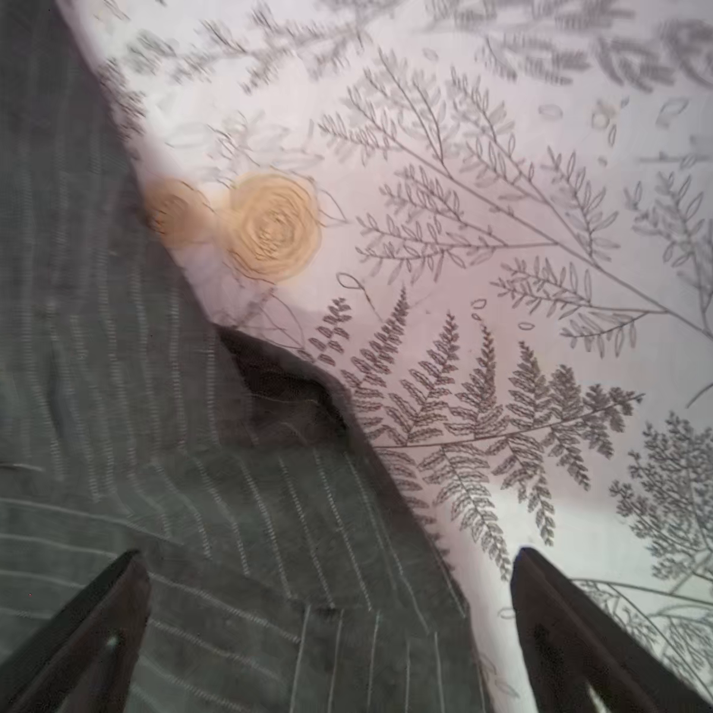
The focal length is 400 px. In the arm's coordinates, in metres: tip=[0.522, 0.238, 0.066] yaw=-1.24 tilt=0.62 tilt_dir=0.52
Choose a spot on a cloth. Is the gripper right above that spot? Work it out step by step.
Cloth: pixel (147, 441)
Going straight down, the gripper lands at: (338, 533)
Error right in the picture: about -0.067 m
Error up in the picture: about 0.026 m
Picture right, in the arm's axes = (cos(yaw), sin(yaw)) = (cos(-1.24), sin(-1.24)) = (0.325, -0.946)
Picture up, in the arm's axes = (-sin(yaw), cos(yaw)) = (0.946, 0.325)
Move = error right * picture right + error up * picture up = -0.067 * (0.325, -0.946) + 0.026 * (0.946, 0.325) = (0.003, 0.072) m
Target = tip + move = (0.522, 0.238) + (0.003, 0.072) = (0.525, 0.310) m
Distance to move = sqrt(0.003^2 + 0.072^2) = 0.072 m
Lined up (within 0.02 m)? 0.072 >= 0.02, so no
